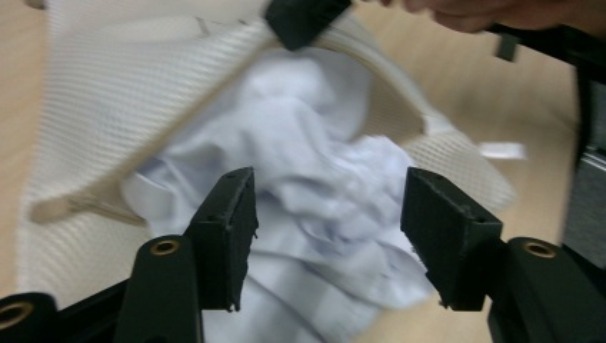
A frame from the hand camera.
additional distance pixel (515, 157) beyond pixel (229, 250) (m)	0.189
Euclidean distance pixel (226, 292) to pixel (456, 305) (m)	0.054
measured depth of pixel (25, 27) (m)	0.292
